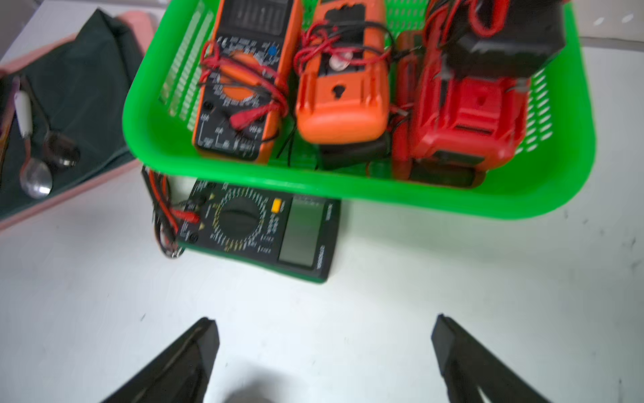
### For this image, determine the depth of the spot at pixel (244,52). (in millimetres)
roughly 217 millimetres

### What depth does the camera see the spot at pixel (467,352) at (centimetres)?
roughly 7.3 centimetres

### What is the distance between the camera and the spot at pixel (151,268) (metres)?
roughly 0.257 metres

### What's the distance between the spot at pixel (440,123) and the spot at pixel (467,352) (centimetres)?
roughly 15.4 centimetres

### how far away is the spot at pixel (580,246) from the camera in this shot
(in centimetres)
roughly 22.7 centimetres

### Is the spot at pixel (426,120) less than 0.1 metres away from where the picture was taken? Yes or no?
no

